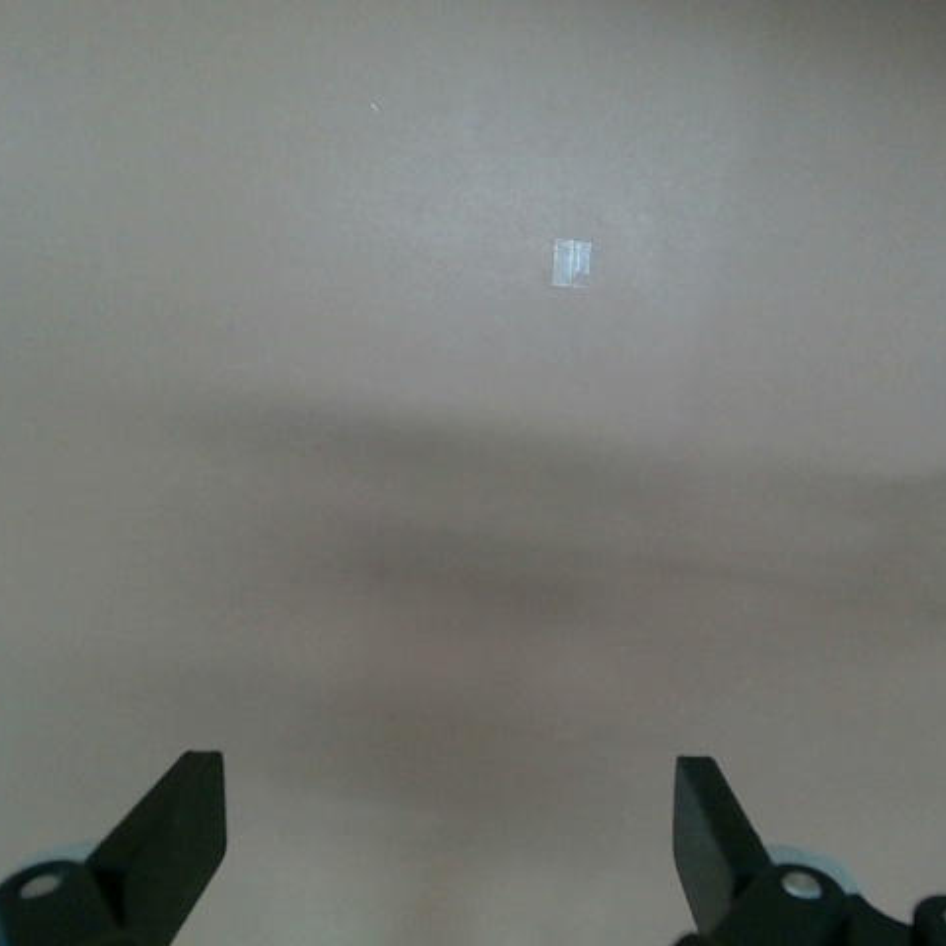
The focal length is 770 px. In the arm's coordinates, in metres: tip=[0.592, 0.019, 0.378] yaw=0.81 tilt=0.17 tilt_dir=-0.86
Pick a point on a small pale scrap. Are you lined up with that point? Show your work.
Small pale scrap: pixel (570, 261)
Spot straight below the gripper: (495, 431)
Error right in the image ~ 0.052 m
Error up in the image ~ 0.115 m
Image right, in the arm's axes = (cos(yaw), sin(yaw)) = (cos(0.81), sin(0.81)) = (0.689, 0.724)
Image up, in the arm's axes = (-sin(yaw), cos(yaw)) = (-0.724, 0.689)
Move = error right * image right + error up * image up = 0.052 * (0.689, 0.724) + 0.115 * (-0.724, 0.689) = (-0.047, 0.117) m
Goal = tip + move = (0.592, 0.019) + (-0.047, 0.117) = (0.545, 0.136) m
Distance to move = sqrt((-0.047)**2 + 0.117**2) = 0.126 m
Lined up (within 0.02 m)? 0.126 >= 0.02, so no
